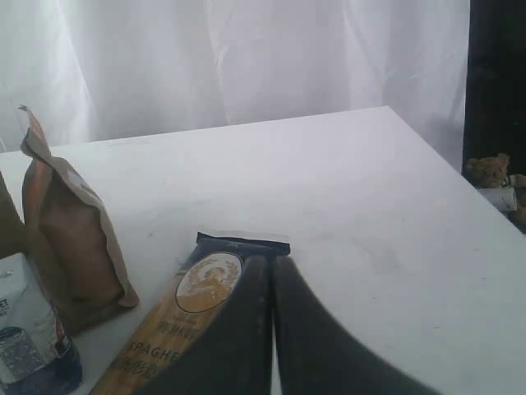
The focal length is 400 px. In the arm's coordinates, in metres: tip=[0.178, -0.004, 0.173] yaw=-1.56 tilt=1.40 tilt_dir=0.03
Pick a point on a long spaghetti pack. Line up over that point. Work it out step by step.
Long spaghetti pack: pixel (189, 304)
Where the gripper would land: below the image
Error right in the image ~ -0.071 m
Error up in the image ~ 0.147 m
Image right, in the arm's axes = (cos(yaw), sin(yaw)) = (cos(-1.56), sin(-1.56)) = (0.011, -1.000)
Image up, in the arm's axes = (-sin(yaw), cos(yaw)) = (1.000, 0.011)
Move = error right * image right + error up * image up = -0.071 * (0.011, -1.000) + 0.147 * (1.000, 0.011) = (0.146, 0.073) m
New position = tip + move = (0.178, -0.004) + (0.146, 0.073) = (0.324, 0.069) m
Length of the move = sqrt(0.146**2 + 0.073**2) = 0.163 m
Lined up before the move (within 0.02 m)? 0.163 >= 0.02, so no
